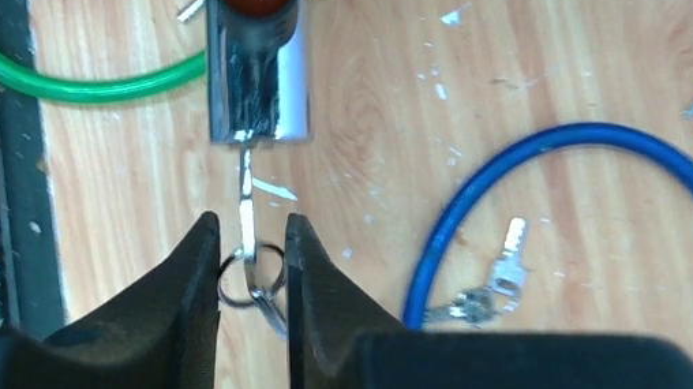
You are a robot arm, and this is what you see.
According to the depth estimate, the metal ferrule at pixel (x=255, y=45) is eleven centimetres from the camera.
